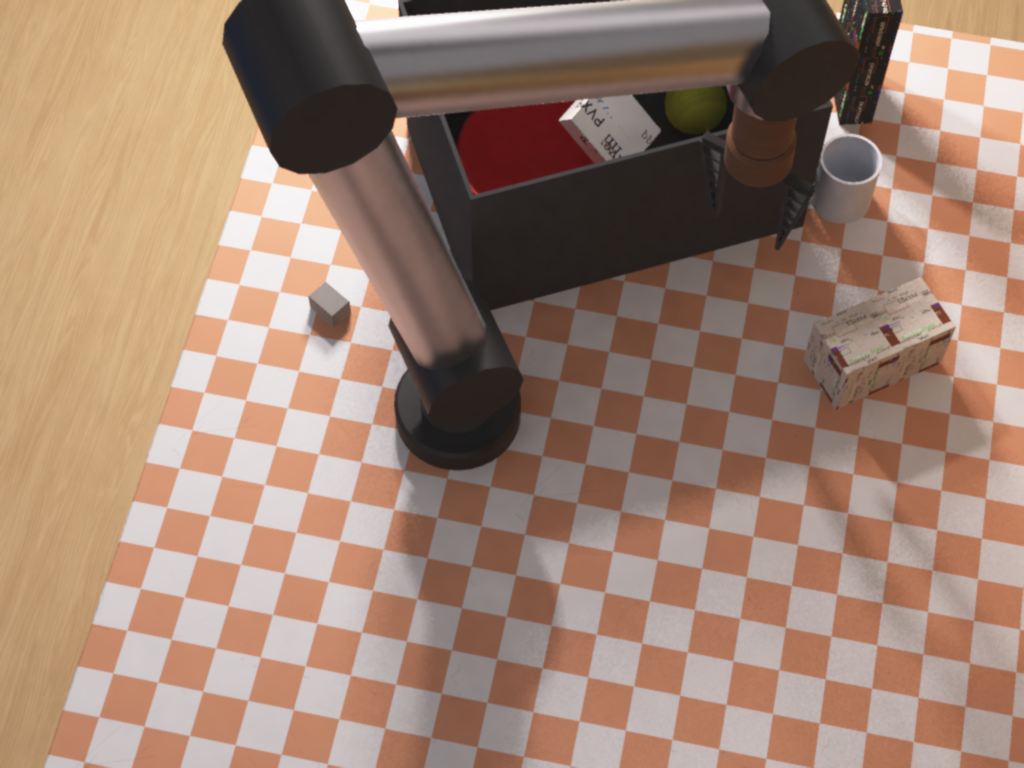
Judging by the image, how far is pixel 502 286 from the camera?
2.01 meters

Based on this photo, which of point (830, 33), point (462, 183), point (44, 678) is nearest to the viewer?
point (830, 33)

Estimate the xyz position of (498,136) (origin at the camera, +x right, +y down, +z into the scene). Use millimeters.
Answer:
(-15, -277, 2129)

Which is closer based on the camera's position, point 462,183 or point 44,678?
point 462,183

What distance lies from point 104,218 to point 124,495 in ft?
1.57

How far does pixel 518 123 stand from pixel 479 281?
241mm

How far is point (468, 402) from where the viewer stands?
184.6cm

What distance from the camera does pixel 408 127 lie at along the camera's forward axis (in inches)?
84.61

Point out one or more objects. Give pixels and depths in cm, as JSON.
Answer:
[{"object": "box", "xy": [878, 343], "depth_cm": 194.0}]

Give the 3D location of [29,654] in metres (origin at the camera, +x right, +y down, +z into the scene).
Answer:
(-0.661, 0.370, 2.605)

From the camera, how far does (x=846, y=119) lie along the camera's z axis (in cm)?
215.6

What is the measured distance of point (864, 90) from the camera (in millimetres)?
2110

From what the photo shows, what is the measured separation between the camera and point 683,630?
1.87 metres

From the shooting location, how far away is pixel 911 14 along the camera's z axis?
3.15 meters

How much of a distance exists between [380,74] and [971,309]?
898 millimetres

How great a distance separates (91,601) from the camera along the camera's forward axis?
2.64m

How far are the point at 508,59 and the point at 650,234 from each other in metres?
0.58

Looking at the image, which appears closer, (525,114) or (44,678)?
(525,114)
